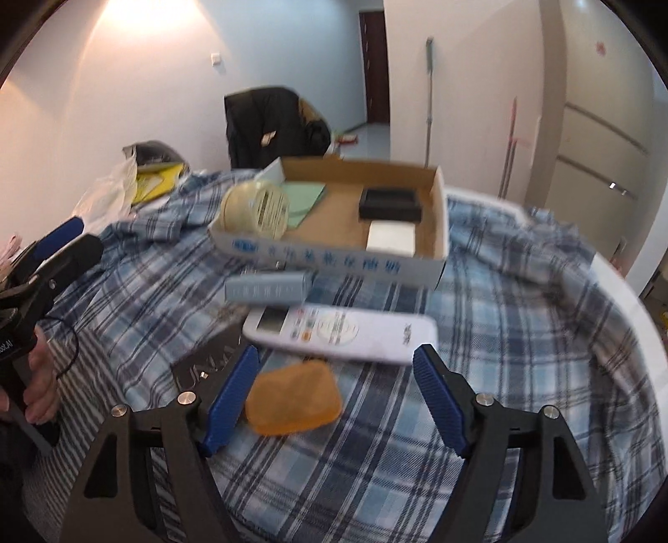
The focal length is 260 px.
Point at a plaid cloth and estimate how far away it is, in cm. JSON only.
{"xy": [375, 480], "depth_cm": 11.6}
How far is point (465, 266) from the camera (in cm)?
23.7
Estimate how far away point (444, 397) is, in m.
0.07
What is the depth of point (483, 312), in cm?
19.6
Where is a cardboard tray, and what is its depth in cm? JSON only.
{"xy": [334, 260], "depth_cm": 22.7}
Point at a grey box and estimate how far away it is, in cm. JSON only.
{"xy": [267, 287], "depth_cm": 18.8}
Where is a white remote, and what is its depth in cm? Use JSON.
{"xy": [342, 331], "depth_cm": 17.8}
